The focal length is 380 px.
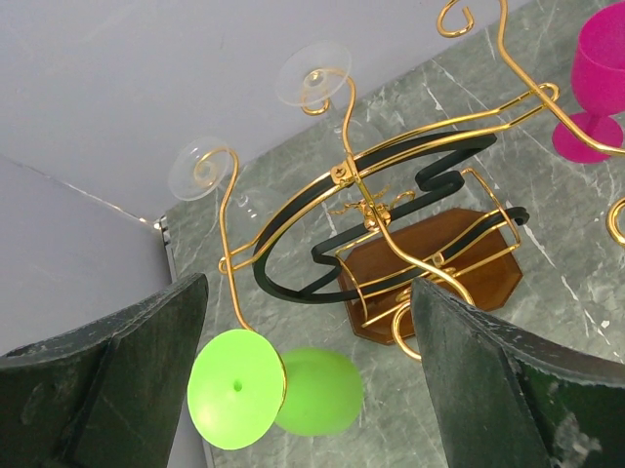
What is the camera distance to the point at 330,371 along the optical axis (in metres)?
0.335

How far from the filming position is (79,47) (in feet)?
1.380

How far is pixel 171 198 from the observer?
687 millimetres

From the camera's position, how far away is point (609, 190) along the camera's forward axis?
452 millimetres

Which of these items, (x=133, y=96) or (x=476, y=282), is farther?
(x=133, y=96)

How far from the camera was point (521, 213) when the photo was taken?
1.330 ft

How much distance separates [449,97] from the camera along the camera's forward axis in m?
0.573

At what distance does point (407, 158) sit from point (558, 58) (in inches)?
17.47

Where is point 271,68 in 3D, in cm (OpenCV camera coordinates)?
(-5.5, -23.6, 53.4)

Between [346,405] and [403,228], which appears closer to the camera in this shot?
[346,405]

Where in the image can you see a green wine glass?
(236, 389)

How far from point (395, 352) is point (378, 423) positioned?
0.087m

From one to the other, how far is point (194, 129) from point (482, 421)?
572 mm

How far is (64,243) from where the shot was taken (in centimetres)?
51.5

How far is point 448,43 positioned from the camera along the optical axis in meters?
0.597

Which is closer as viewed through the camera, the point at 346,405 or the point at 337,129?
the point at 346,405

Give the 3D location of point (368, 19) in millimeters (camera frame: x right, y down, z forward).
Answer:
(78, -298, 519)

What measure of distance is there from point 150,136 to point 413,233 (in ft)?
1.316
